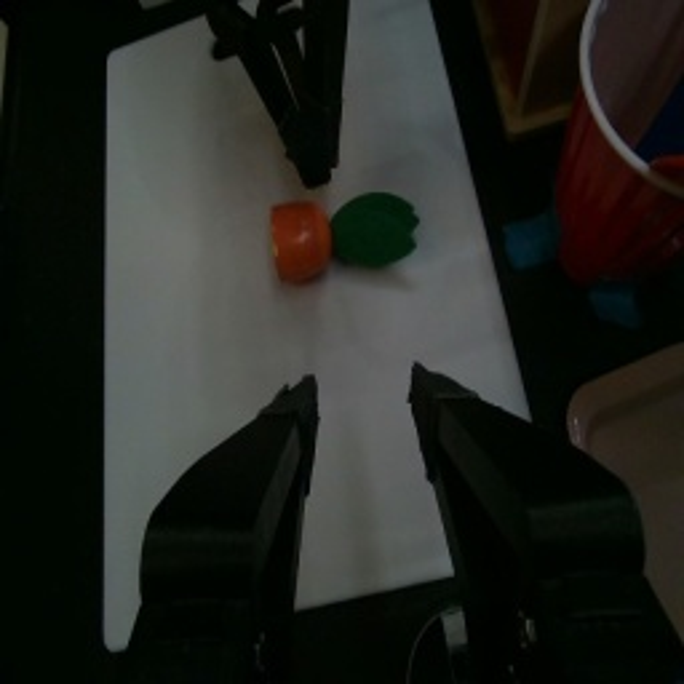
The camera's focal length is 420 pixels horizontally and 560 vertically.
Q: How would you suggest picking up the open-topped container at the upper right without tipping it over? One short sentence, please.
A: Grip it gently by its rim or sides and lift it straight up, keeping it upright.
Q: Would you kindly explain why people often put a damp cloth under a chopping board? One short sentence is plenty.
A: It stops the board from sliding around while you cut.
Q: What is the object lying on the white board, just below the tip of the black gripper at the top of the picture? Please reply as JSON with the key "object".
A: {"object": "toy carrot piece with a green leafy top"}
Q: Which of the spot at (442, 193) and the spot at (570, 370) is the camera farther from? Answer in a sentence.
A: As for the spot at (442, 193) and the spot at (570, 370), the farther away is the spot at (442, 193).
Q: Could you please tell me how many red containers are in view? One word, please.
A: One
